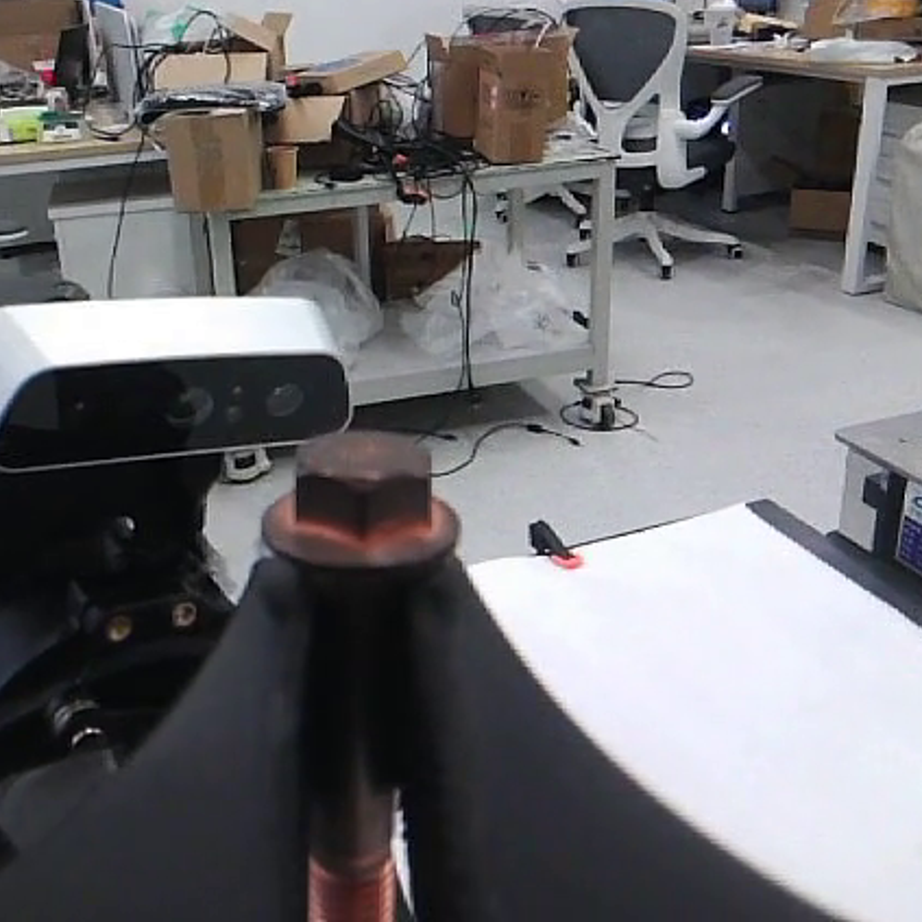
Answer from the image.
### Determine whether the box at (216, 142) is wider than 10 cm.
Yes

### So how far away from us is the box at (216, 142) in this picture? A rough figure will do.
216 cm

